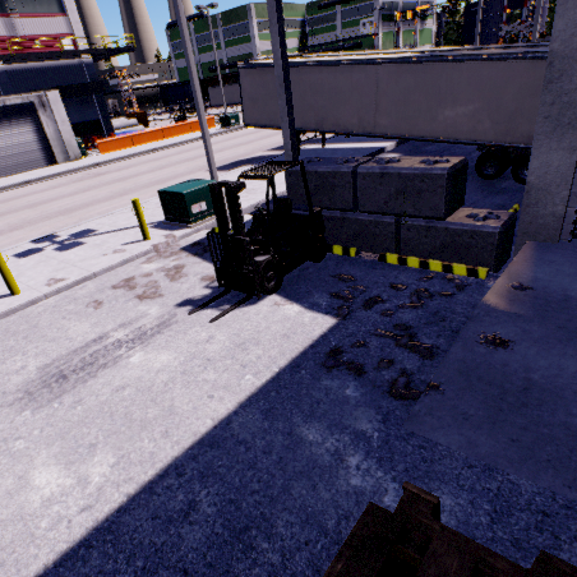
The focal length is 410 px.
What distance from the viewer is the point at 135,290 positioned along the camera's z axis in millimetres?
9271

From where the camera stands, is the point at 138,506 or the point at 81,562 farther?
the point at 138,506

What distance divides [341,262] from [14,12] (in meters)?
41.9

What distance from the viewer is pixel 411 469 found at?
420cm

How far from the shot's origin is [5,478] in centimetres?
470

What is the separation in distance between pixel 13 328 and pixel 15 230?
1010cm

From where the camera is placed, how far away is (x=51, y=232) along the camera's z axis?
1413 centimetres

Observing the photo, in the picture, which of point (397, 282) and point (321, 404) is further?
point (397, 282)

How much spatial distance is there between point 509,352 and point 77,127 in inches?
1789

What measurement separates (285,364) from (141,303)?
409 cm

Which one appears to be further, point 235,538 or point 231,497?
point 231,497

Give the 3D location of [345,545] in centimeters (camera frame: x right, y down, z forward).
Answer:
(25, 113, 170)

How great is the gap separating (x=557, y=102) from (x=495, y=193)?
8250 millimetres

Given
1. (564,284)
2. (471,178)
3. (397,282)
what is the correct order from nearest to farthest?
(564,284)
(397,282)
(471,178)

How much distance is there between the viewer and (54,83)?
38471mm

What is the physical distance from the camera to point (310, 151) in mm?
22145

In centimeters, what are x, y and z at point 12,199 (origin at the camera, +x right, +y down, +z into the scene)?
(-1536, -484, 2279)

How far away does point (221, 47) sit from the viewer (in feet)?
274

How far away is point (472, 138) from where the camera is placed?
1579 centimetres

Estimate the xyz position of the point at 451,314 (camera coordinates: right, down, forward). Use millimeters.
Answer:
(2669, 456, 6782)

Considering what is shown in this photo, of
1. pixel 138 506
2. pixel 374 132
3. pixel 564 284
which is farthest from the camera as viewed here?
pixel 374 132

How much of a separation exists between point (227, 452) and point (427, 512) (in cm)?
325

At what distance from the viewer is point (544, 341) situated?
17.6ft
